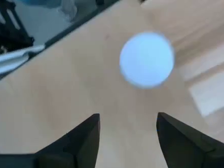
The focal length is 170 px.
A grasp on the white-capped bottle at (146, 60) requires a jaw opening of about 2.6 centimetres.
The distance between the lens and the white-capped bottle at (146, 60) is 8.0 centimetres.
